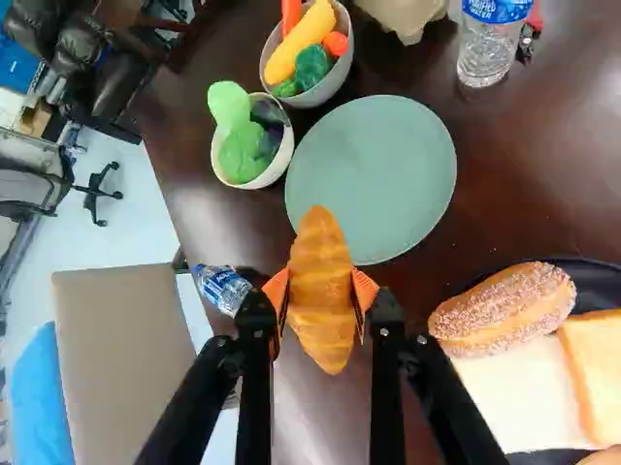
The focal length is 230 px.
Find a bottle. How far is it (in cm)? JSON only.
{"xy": [492, 23], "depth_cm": 21.5}
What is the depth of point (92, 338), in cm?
52.1
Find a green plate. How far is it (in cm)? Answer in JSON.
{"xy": [375, 162], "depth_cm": 34.2}
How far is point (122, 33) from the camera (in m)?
0.635
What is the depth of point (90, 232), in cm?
243.8
